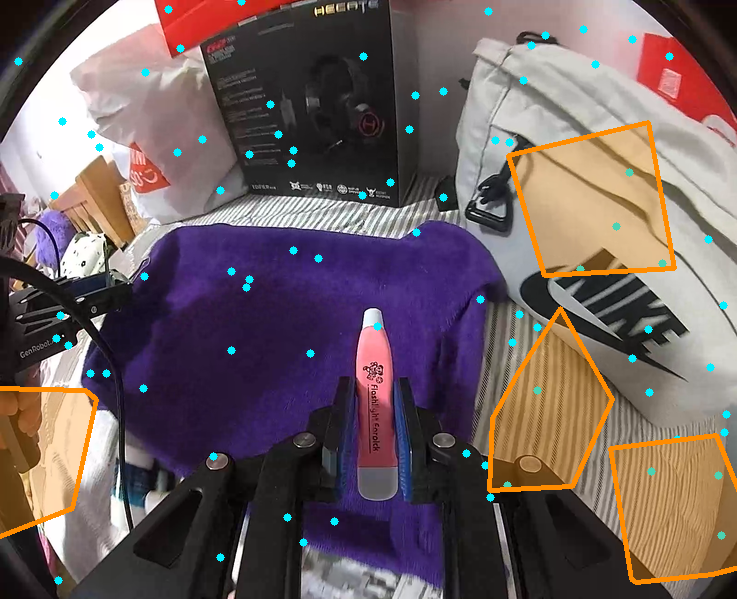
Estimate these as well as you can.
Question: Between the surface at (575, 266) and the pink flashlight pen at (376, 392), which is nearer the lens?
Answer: pink flashlight pen at (376, 392)

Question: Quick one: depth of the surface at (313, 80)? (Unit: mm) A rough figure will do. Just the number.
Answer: 188

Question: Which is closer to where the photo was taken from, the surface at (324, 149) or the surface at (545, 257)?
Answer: surface at (545, 257)

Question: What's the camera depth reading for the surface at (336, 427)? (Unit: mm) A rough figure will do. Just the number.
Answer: 83

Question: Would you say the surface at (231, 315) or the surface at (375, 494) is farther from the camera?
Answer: surface at (231, 315)

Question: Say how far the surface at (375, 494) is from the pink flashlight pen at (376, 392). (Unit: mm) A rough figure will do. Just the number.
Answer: 43

